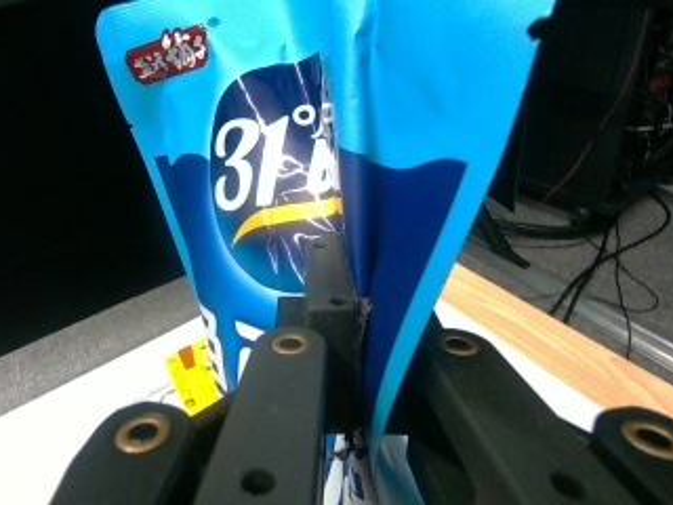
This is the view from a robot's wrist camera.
Which sits in front relative to the camera, the surface at x=423, y=356 or the surface at x=72, y=171? Reply in plain English. Comparing the surface at x=423, y=356 with the surface at x=72, y=171, the nearer to the camera is the surface at x=423, y=356.
Which sits in front relative to the camera, the surface at x=118, y=207 or the surface at x=30, y=93? Reply in plain English. Comparing the surface at x=118, y=207 with the surface at x=30, y=93, the nearer to the camera is the surface at x=30, y=93.
Which sits in front relative to the camera, the surface at x=17, y=158 or the surface at x=120, y=276? Reply in plain English. Comparing the surface at x=17, y=158 with the surface at x=120, y=276, the nearer to the camera is the surface at x=17, y=158.
How far does the surface at x=423, y=356 sit from the surface at x=72, y=171? Reply in plain English. The surface at x=72, y=171 and the surface at x=423, y=356 sit about 1.218 m from each other.
